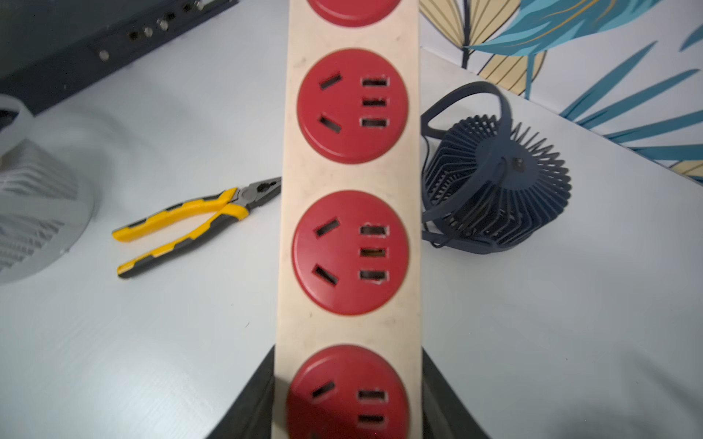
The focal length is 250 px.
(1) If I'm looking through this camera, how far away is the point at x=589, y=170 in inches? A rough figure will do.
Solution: 13 inches
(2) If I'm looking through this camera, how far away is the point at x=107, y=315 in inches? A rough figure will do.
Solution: 9 inches
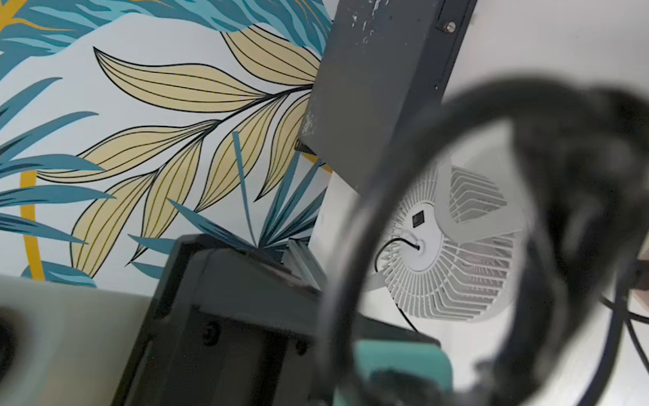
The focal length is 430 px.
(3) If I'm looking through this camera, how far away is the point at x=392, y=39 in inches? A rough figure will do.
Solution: 20 inches
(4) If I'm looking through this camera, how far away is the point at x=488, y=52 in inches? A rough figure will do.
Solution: 16 inches
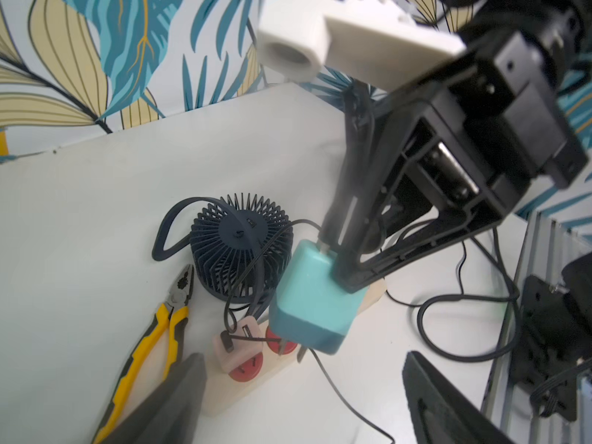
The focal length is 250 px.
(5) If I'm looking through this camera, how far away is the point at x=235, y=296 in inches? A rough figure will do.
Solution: 12 inches
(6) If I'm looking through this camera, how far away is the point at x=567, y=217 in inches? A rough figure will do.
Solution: 20 inches
